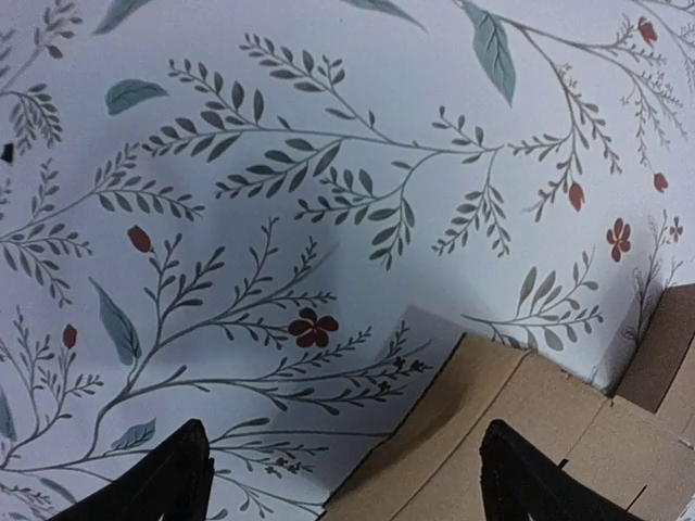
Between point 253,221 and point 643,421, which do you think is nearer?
point 253,221

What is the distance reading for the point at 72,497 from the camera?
0.395ft

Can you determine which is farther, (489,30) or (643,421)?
(643,421)

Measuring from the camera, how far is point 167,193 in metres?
0.107

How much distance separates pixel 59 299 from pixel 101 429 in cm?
5.6

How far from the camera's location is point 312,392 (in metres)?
0.121

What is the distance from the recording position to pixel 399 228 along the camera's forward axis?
0.116 m

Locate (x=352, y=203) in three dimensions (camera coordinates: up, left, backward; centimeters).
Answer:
(1.6, -0.2, -11.3)

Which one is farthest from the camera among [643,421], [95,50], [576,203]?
[643,421]

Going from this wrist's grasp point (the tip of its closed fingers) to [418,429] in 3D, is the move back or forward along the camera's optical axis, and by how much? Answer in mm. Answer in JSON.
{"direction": "forward", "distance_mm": 34}

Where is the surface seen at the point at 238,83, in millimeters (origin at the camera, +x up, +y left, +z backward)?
(54, 33, -104)

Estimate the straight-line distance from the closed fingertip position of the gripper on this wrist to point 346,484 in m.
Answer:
0.053

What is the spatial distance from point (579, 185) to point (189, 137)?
0.139 metres

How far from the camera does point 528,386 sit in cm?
12.7

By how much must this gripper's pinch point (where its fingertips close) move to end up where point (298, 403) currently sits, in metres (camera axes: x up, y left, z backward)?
(0.001, 0.016, -0.029)

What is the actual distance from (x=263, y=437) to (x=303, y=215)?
82 mm

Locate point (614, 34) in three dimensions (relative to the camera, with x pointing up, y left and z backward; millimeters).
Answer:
(96, -118, -112)

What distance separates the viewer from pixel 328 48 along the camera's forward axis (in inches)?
4.13

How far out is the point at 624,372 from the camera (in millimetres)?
136

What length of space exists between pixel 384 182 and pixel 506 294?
0.059m

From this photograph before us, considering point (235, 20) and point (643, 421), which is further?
point (643, 421)

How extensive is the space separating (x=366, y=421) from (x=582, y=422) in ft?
0.346

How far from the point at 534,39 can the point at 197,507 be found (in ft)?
0.614

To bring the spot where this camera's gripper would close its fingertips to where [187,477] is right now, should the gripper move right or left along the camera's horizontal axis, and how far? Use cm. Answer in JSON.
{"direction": "left", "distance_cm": 3.9}

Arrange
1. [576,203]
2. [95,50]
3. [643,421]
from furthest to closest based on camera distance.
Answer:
[643,421], [576,203], [95,50]

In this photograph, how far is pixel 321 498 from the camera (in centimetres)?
12.9

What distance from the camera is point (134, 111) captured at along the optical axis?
102 mm
